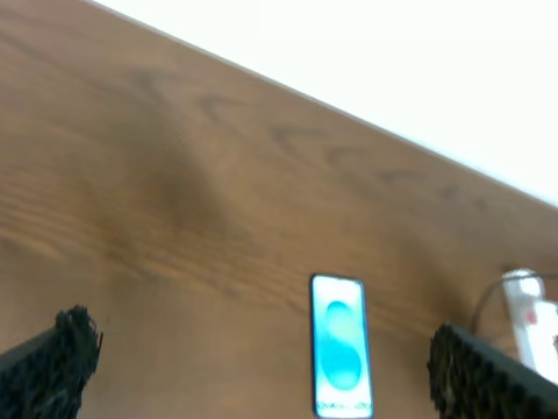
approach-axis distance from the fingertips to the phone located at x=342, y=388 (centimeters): 22.2
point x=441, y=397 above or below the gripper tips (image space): below
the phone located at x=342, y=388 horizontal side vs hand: right
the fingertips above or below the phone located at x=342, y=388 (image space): above
